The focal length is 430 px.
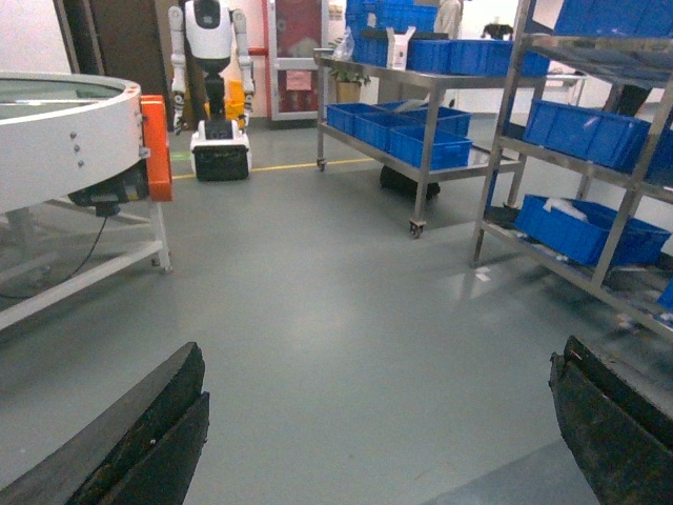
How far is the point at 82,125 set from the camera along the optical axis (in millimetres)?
1367

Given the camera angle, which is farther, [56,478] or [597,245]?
[597,245]

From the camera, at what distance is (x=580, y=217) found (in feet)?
6.004

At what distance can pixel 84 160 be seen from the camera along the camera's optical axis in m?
1.383

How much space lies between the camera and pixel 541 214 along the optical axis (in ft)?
6.476

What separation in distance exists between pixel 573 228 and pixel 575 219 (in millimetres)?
41

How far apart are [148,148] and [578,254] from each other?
186.5 cm

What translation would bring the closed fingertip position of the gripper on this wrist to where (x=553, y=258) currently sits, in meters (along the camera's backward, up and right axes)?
(-1.738, 0.044, 0.892)

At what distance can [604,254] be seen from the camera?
1.586 m

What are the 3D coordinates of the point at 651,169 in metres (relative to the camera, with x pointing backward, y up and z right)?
(-1.452, 0.322, 1.052)

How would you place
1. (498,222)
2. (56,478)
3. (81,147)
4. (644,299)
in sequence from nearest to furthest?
(56,478), (81,147), (644,299), (498,222)

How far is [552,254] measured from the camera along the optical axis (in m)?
1.974

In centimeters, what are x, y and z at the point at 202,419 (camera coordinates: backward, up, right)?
(-9.7, -3.6, -3.3)

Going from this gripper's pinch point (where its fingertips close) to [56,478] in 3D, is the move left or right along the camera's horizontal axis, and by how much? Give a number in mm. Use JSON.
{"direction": "left", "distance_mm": 54}

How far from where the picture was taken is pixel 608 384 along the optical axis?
0.275 feet

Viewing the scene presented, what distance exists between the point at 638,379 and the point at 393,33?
2911 mm

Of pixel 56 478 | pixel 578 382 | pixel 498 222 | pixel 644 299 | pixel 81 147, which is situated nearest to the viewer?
pixel 56 478

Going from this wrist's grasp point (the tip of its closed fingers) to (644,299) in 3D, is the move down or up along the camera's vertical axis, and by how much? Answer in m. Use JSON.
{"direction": "down", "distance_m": 0.116}

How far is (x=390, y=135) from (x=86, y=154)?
182.4cm

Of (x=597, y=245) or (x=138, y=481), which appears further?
(x=597, y=245)

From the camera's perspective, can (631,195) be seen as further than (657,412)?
Yes

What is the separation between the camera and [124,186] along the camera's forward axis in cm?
172.7

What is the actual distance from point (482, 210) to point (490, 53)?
0.859m

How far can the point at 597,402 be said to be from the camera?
83 mm

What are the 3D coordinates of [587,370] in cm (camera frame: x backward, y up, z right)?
(-8.9, -2.3, 5.1)

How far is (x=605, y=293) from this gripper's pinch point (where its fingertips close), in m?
1.806
